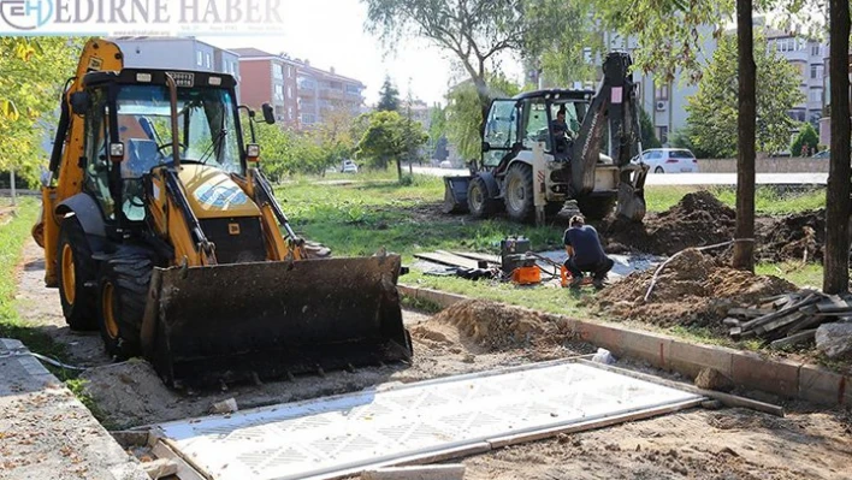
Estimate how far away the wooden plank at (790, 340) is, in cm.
715.6
